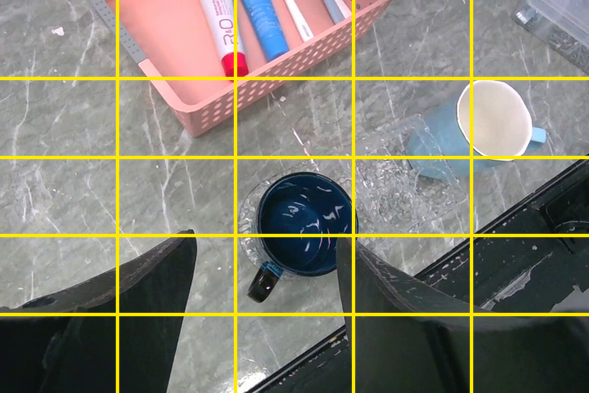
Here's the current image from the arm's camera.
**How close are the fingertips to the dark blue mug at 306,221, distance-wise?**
226 millimeters

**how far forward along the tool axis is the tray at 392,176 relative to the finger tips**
207 millimeters

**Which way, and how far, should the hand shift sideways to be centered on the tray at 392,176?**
138 millimeters to the right

